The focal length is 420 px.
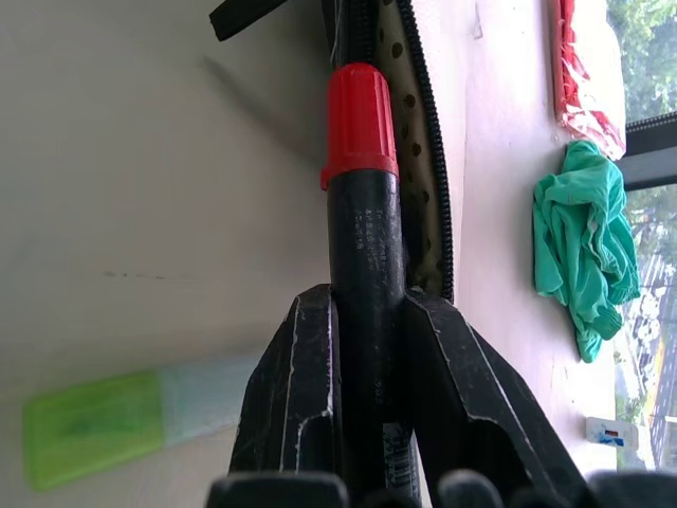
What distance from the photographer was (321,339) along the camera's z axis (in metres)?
0.072

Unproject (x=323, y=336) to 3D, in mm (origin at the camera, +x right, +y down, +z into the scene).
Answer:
(-2, 14, 73)

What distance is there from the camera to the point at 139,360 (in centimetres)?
13.1

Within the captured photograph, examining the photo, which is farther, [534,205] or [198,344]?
[534,205]

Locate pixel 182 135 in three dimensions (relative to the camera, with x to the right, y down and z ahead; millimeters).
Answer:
(-56, -43, 153)

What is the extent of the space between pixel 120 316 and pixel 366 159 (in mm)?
92

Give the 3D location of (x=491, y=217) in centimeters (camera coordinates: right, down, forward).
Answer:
(12.3, -2.8, 32.4)

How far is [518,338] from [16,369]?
329 mm

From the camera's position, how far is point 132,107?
0.142 meters

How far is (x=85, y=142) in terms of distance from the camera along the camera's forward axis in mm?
130

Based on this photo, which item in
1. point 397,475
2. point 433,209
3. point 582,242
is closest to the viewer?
point 397,475

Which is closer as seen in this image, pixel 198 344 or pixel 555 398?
pixel 198 344

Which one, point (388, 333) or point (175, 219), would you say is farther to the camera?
point (175, 219)

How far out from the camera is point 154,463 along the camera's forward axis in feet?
0.427

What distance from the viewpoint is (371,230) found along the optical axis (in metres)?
0.091

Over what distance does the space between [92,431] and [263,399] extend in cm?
8.8

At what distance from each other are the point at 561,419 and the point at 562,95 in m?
0.321

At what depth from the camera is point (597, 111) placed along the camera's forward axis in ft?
1.498

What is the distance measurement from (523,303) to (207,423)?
0.288 m

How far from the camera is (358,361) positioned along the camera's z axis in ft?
0.268

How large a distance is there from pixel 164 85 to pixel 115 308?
81mm

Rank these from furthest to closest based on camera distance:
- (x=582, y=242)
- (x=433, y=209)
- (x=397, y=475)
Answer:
(x=582, y=242)
(x=433, y=209)
(x=397, y=475)

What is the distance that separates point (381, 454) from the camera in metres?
0.076
